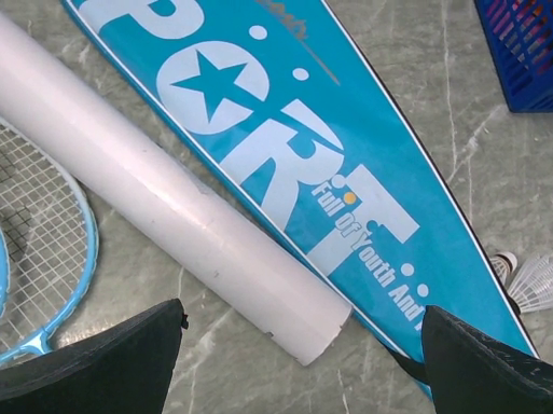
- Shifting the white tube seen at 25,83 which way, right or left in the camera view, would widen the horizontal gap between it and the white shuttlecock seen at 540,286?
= left
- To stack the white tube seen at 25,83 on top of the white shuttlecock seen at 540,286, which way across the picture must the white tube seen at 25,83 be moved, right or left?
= right
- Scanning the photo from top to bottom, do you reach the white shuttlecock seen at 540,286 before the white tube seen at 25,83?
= no
